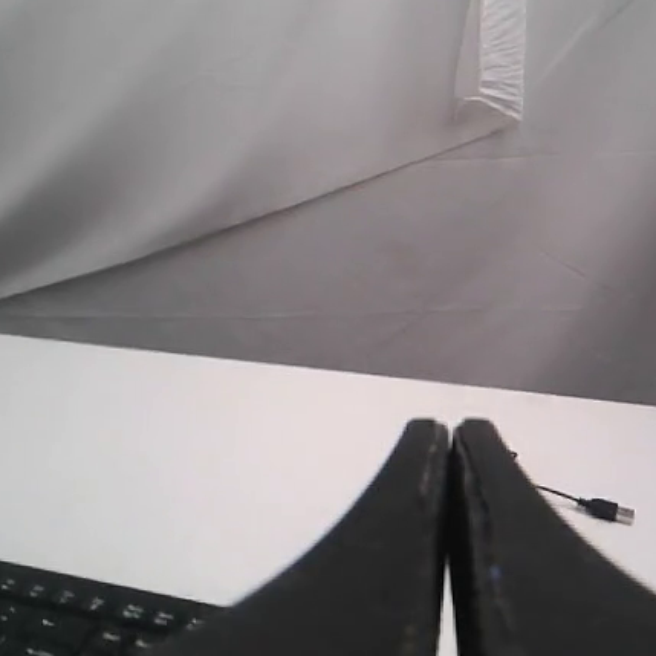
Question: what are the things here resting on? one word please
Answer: table

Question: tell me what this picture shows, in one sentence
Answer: a dark gripper reaches over a white table with a black keyboard at the lower left and a black usb cable on the right, with a grey fabric sheet hanging behind.

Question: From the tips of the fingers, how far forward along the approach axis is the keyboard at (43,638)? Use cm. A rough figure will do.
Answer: 22

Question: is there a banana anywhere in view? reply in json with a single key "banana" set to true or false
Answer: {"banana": false}

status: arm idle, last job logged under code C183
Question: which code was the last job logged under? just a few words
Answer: code C183

